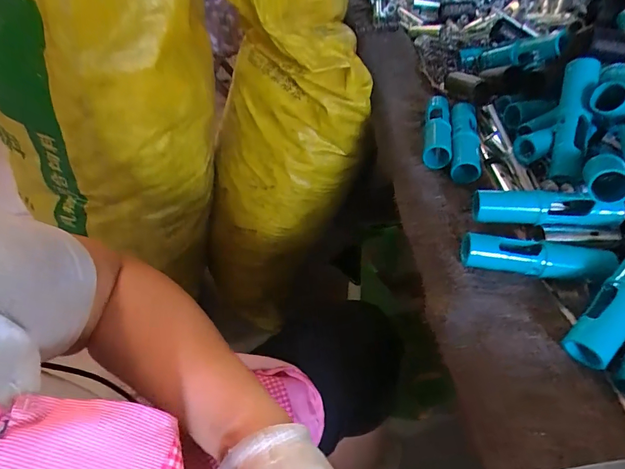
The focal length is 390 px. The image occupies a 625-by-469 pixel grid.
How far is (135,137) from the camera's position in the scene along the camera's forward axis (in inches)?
21.17

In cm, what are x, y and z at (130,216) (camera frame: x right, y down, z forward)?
(-30.7, -3.0, 65.5)

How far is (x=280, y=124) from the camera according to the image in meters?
0.64

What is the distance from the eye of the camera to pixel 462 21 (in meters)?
0.67

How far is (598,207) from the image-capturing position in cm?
33.8

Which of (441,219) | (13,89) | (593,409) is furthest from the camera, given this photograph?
(13,89)

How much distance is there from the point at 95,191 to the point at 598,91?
0.65m

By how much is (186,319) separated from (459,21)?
2.203 feet

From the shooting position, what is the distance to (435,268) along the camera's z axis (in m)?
0.37

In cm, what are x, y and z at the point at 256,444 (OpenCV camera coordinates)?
(-3.3, 12.2, 22.6)

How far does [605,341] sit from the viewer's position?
0.904 feet

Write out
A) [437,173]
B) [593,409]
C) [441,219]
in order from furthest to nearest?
[437,173] > [441,219] > [593,409]

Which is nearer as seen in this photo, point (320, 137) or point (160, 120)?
point (160, 120)

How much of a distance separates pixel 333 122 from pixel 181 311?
385mm

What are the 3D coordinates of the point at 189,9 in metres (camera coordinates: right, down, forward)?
(-0.167, -0.304, 0.525)

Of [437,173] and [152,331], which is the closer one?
[152,331]

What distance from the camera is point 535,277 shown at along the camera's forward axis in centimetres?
33.5

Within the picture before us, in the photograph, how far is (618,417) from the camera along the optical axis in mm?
269

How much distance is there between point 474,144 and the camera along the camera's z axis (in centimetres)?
43.8

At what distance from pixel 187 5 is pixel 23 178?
38.1 centimetres

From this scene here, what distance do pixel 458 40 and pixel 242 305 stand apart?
26.41 inches

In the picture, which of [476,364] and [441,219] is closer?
[476,364]

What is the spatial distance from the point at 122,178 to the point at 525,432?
57.4 centimetres
